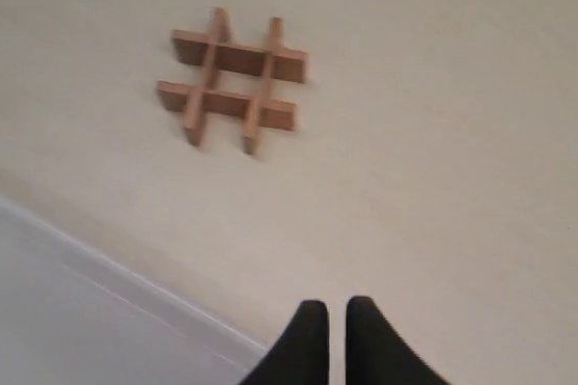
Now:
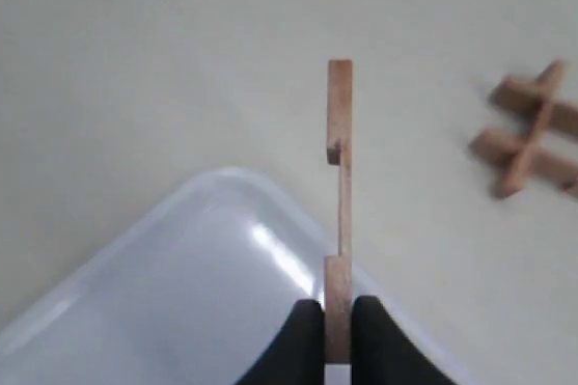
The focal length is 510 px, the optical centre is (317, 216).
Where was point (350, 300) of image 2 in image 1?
moved
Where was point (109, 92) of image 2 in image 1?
out of view
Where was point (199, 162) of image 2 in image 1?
out of view
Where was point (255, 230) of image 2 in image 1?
out of view
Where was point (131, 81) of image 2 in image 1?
out of view
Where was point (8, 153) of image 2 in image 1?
out of view
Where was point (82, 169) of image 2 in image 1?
out of view
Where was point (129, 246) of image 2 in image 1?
out of view
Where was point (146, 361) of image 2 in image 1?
out of view
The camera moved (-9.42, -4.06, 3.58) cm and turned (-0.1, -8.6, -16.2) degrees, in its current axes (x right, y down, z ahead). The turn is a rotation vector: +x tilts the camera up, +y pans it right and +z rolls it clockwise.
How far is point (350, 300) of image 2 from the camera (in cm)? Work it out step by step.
In image 1: it moved, so can't triangulate
Estimated depth ≈ 11.0 cm
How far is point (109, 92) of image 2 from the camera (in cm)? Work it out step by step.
In image 1: out of view, so can't triangulate
Estimated depth ≈ 26.5 cm
